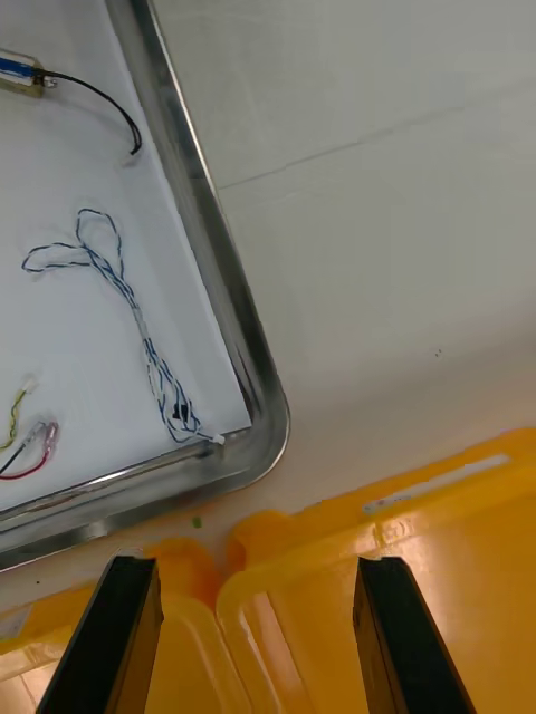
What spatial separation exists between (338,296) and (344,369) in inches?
1.84

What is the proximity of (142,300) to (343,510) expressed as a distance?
0.175 m

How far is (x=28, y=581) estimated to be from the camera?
28.4cm

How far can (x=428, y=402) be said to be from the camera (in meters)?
0.288

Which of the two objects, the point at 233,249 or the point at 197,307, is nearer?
the point at 233,249

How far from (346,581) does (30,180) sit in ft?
1.055

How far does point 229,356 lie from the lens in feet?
0.887

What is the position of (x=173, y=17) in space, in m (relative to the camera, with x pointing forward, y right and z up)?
(0.243, -0.047, 0.190)

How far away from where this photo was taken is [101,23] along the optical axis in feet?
0.784

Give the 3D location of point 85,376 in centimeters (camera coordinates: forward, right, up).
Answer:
(26.5, -10.4, -1.2)

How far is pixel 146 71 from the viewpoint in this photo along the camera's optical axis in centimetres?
22.3

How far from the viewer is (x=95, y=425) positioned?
0.270 meters

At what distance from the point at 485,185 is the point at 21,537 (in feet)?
1.150

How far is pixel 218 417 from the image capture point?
0.275 m

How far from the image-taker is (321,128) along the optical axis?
0.848ft

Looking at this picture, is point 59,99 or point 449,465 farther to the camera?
point 449,465

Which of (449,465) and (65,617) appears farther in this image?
(449,465)

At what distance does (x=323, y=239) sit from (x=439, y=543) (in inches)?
8.69

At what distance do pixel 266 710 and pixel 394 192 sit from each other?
0.304 m

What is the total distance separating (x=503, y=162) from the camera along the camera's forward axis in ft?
0.881

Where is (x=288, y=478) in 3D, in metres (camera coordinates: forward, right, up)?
(0.288, 0.020, -0.079)
